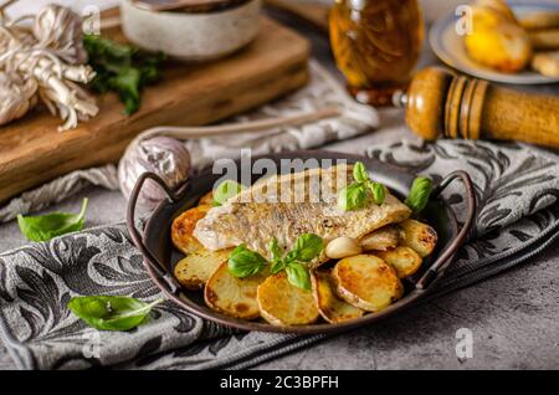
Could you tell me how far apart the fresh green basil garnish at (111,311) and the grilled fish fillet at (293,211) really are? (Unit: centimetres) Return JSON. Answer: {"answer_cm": 15.5}
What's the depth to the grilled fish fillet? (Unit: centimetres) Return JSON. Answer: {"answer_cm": 86.9}
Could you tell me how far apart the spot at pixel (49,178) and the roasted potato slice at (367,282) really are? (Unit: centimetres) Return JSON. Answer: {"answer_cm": 34.3}
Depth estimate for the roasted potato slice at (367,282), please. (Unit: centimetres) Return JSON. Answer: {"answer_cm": 81.5}
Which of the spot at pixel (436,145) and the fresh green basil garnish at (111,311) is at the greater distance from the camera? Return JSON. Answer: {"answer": "spot at pixel (436,145)"}
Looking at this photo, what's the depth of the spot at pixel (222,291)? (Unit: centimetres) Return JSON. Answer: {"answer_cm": 81.9}
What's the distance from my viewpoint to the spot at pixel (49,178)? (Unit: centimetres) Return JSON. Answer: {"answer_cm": 101.6}
